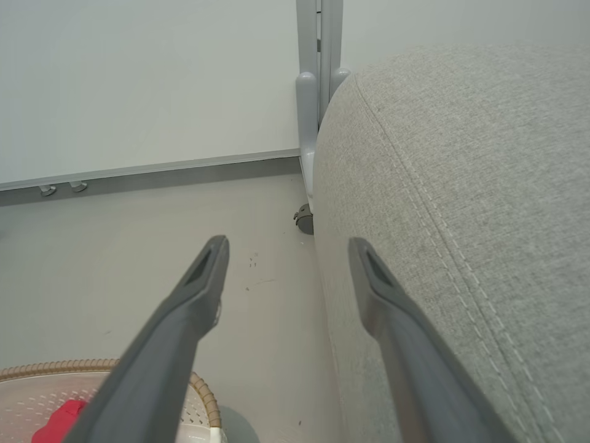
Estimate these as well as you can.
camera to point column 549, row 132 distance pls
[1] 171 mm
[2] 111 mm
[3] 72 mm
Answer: 1
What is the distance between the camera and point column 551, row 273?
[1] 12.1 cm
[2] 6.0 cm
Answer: 1
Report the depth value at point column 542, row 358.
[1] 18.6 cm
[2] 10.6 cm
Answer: 2
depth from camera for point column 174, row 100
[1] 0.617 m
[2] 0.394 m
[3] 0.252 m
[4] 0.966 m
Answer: 1
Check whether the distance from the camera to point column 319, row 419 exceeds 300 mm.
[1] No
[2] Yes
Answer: 2
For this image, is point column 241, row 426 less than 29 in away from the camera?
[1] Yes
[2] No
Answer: 1
